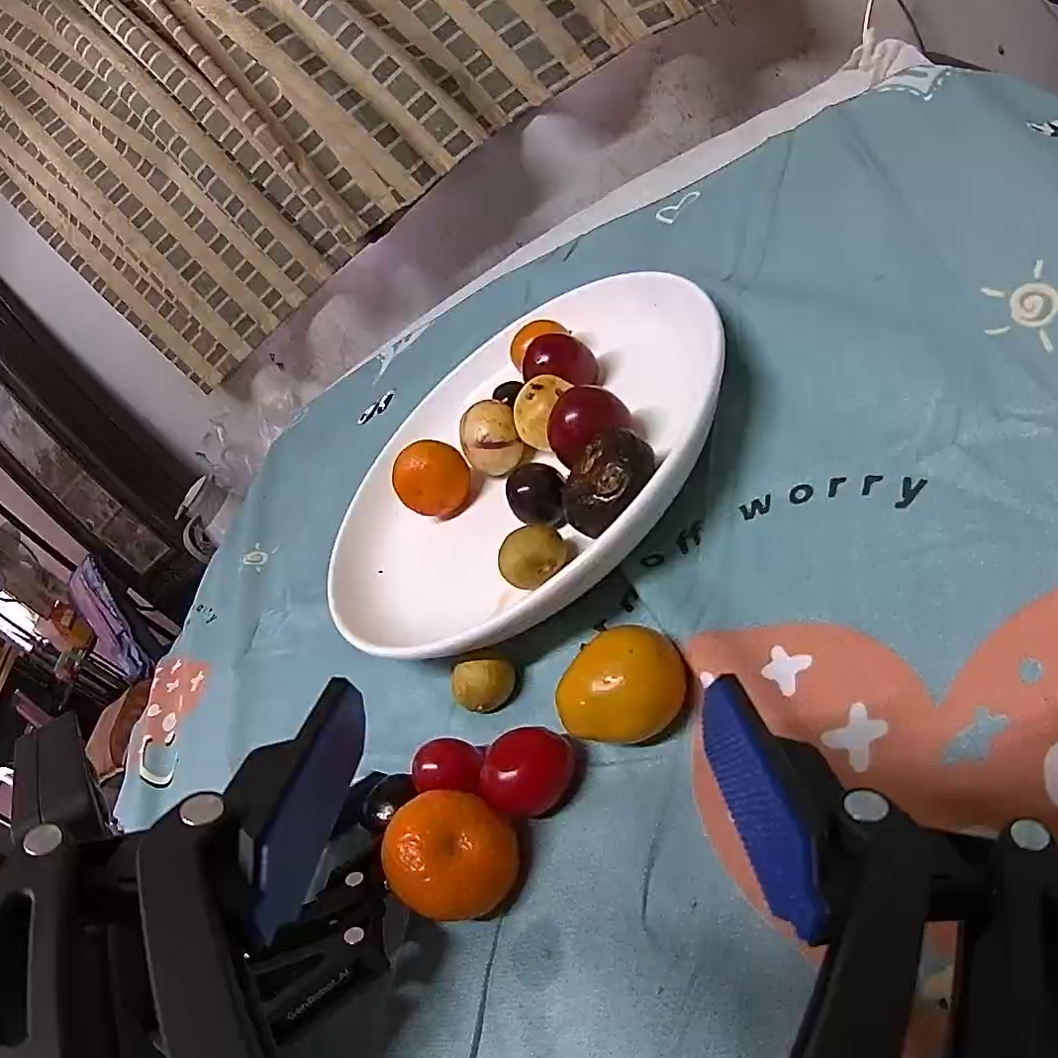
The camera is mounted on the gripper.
1. Would the yellow-orange tomato located at [427, 471] need a longer hook than the yellow fruit located at [625, 686] to pull it in to the camera?
yes
2. If the gripper traveled in a straight line from the camera to each object, which trip would be shorter, the yellow-orange tomato located at [427, 471] or the red fruit located at [526, 775]?
the red fruit
